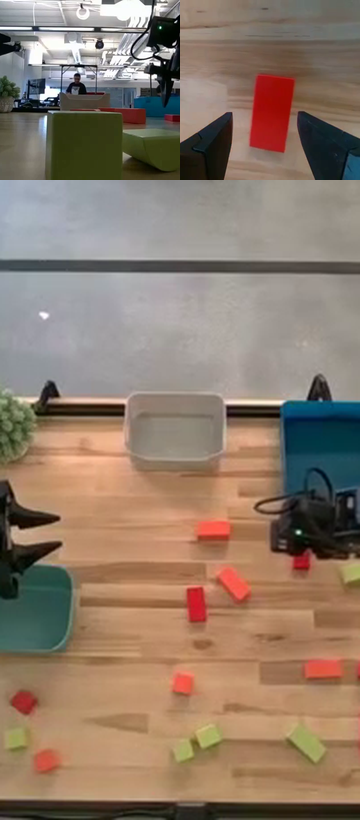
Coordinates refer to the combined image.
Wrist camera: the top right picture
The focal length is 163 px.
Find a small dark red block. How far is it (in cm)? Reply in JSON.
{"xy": [273, 112], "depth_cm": 12.5}
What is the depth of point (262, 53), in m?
0.138
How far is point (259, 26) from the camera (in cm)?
13.5
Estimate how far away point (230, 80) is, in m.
0.147
